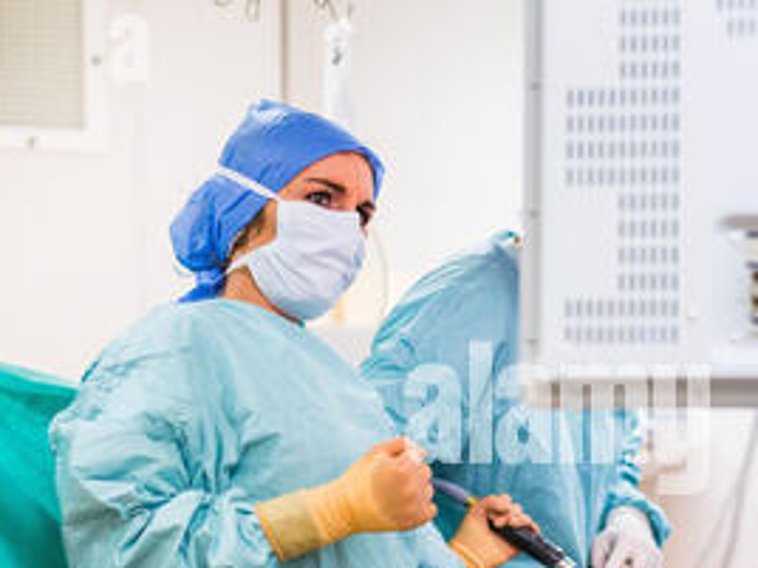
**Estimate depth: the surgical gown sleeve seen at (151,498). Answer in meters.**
Depth: 1.98 m.

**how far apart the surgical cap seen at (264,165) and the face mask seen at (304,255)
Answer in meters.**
I'd say 0.12 m.

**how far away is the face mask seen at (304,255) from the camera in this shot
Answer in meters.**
2.22 m, roughly.

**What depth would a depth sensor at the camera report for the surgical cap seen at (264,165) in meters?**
It's about 2.24 m away.

